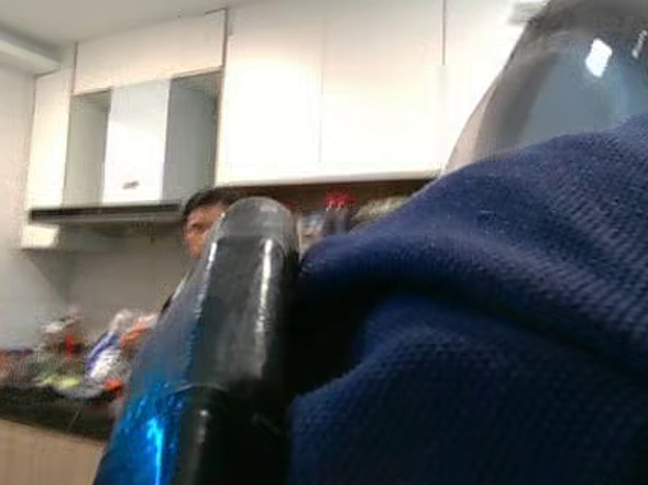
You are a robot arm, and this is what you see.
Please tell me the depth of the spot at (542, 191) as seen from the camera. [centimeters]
6.7 cm
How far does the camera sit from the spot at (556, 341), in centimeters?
5.7 cm
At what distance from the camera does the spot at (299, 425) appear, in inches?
2.5 in
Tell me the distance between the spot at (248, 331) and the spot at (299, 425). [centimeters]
1.1 cm
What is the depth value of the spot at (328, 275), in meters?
0.071 m
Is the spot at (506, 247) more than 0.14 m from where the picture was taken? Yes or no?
no
